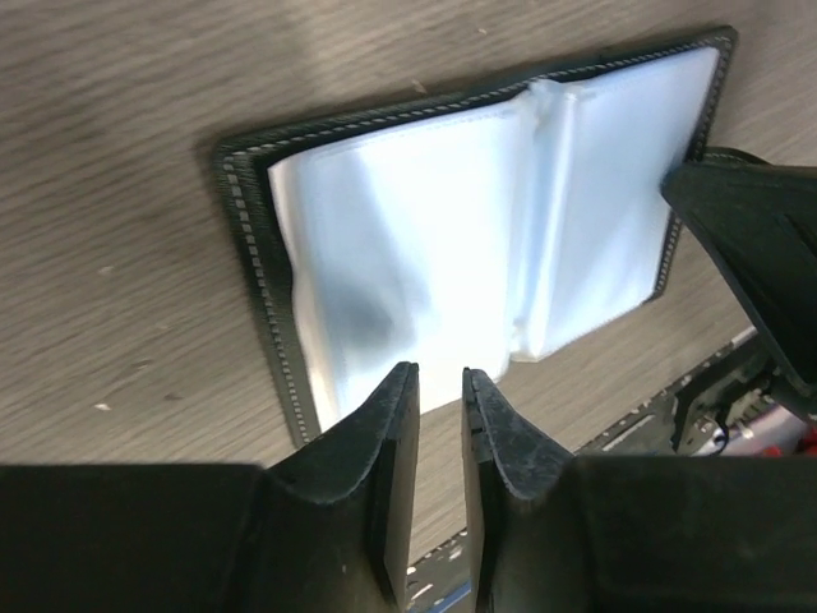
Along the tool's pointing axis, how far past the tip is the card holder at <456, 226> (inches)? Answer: Approx. 1.1in
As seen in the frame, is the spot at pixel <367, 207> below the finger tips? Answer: No
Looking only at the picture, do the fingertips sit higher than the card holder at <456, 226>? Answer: No
